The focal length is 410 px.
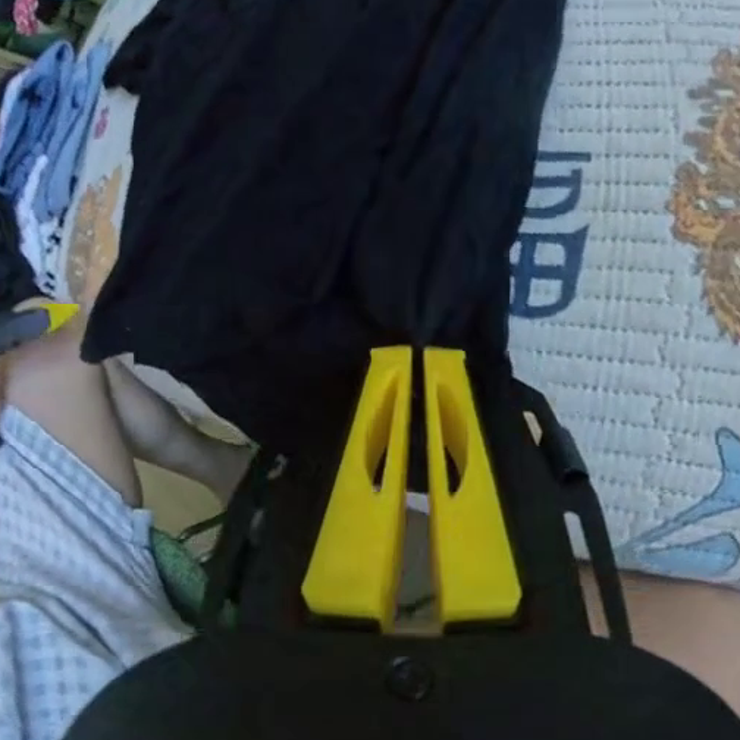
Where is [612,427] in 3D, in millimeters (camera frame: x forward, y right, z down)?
(137, 92, 22)

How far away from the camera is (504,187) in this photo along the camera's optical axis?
146mm

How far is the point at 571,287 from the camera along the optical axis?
146 millimetres

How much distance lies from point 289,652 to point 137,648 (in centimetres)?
28.0

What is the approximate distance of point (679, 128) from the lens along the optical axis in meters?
0.116

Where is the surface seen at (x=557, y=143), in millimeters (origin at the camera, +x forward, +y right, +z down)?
(144, 76, -95)

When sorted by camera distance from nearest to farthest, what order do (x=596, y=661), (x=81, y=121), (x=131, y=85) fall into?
(x=596, y=661) → (x=131, y=85) → (x=81, y=121)

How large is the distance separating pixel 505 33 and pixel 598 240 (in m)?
0.104

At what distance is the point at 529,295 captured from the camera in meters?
0.155

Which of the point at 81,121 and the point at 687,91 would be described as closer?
the point at 687,91

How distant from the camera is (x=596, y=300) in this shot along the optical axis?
14.1 centimetres

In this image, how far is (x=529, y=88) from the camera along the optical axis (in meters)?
0.141

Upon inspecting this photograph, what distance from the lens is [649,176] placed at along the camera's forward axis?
4.92 inches

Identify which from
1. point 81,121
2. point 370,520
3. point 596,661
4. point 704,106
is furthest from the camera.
point 81,121

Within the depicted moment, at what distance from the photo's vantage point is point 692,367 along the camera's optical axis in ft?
0.398

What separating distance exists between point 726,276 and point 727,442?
0.204 feet

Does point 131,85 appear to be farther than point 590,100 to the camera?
Yes

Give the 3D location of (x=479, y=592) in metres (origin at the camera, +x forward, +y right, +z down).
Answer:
(0.059, 0.017, 0.036)

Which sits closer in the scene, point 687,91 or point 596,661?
point 596,661

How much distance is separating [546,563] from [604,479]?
3.92 inches

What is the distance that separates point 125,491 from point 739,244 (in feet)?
1.613

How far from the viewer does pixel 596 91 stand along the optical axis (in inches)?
5.20

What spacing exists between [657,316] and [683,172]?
59 mm
